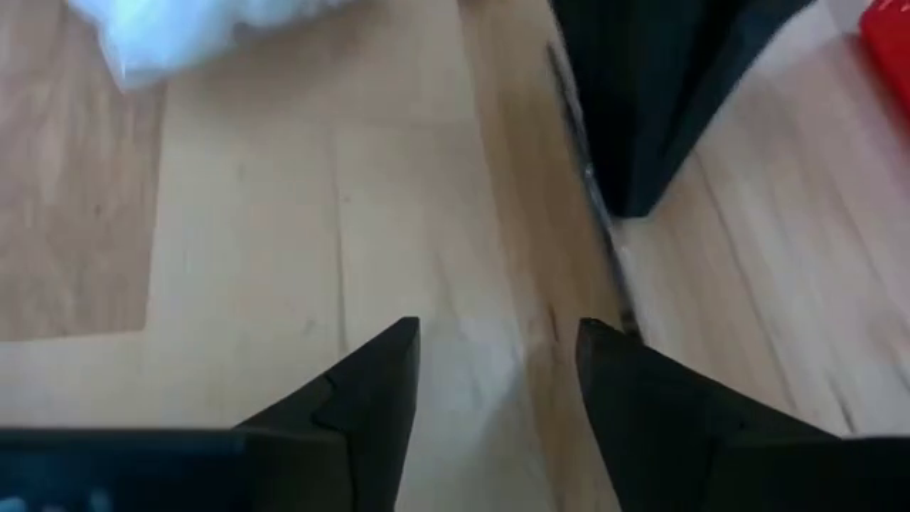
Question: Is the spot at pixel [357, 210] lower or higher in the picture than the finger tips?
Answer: higher

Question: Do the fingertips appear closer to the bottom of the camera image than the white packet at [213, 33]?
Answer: yes

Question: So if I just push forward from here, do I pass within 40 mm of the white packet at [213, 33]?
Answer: no

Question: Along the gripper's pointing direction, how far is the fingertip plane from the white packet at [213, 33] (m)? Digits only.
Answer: 0.030

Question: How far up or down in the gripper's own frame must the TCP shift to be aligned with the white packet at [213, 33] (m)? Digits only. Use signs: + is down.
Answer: -0.068

